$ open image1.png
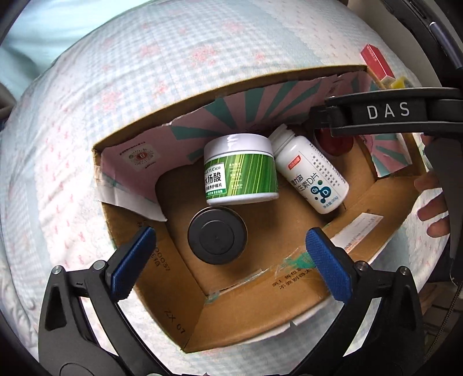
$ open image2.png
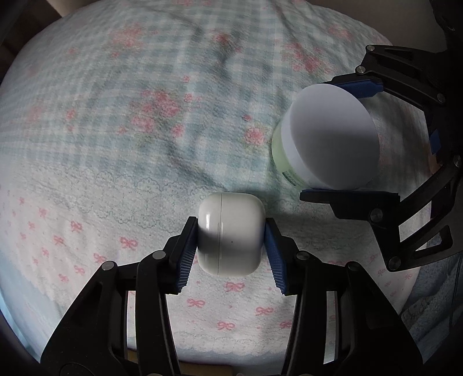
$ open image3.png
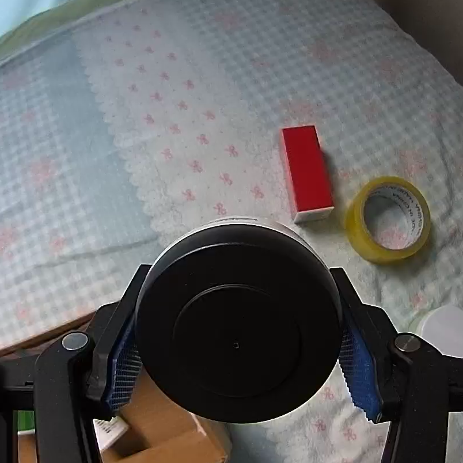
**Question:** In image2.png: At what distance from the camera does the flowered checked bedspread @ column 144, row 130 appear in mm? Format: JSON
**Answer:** {"value_mm": 122}

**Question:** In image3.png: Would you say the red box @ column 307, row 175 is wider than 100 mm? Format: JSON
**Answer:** {"value": false}

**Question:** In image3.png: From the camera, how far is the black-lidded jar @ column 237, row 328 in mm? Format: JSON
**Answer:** {"value_mm": 73}

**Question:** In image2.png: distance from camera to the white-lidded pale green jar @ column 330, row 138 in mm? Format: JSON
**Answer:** {"value_mm": 86}

